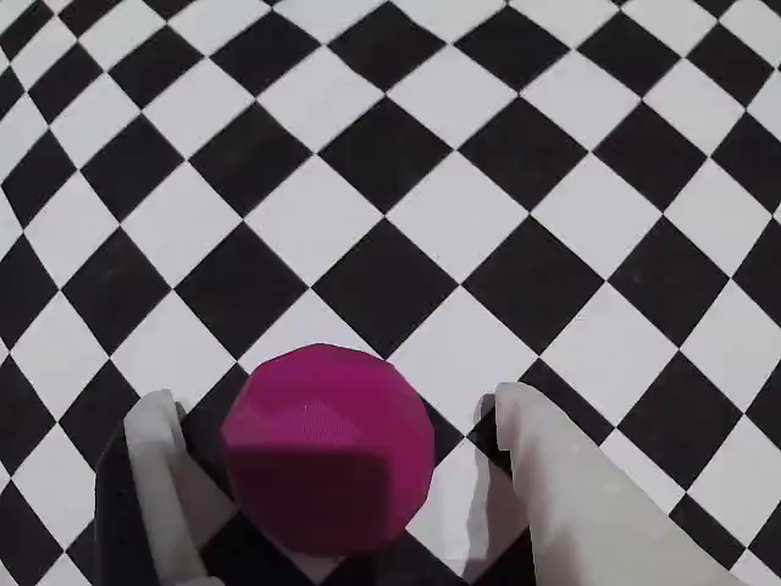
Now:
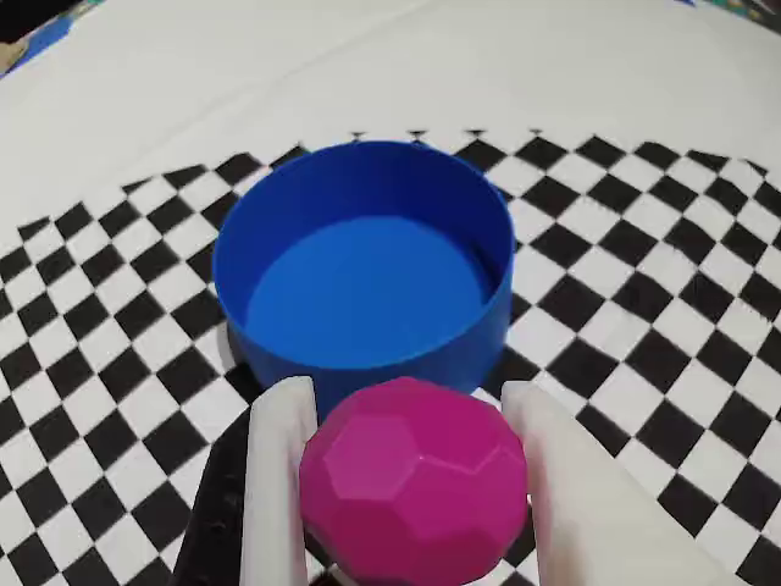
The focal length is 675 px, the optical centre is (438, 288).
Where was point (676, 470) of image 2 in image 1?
[716, 17]
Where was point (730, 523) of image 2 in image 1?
out of view
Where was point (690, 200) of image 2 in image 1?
out of view
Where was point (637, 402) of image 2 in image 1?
out of view
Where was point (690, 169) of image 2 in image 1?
out of view
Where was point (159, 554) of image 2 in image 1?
[49, 129]
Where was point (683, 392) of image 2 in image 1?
out of view
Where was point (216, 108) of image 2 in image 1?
out of view
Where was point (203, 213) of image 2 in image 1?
out of view
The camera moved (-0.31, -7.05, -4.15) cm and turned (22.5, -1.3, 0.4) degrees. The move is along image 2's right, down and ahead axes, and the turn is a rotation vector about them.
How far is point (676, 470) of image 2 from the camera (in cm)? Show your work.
Match in image 1: (716, 17)
Lens distortion: too large to triangulate
Depth ≈ 20.3 cm
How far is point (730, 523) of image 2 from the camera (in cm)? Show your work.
Match in image 1: out of view, so can't triangulate
Depth ≈ 18.9 cm
